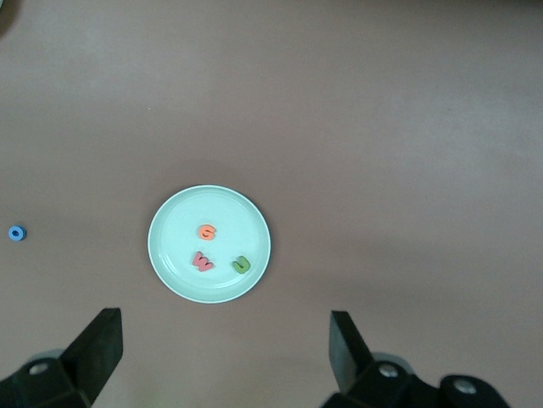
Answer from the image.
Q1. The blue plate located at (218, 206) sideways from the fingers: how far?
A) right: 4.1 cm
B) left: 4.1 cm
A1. B) left: 4.1 cm

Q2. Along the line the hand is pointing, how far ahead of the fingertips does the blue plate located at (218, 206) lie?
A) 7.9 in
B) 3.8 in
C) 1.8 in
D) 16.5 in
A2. D) 16.5 in

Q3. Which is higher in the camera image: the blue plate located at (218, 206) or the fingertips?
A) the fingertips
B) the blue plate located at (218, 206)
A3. B) the blue plate located at (218, 206)

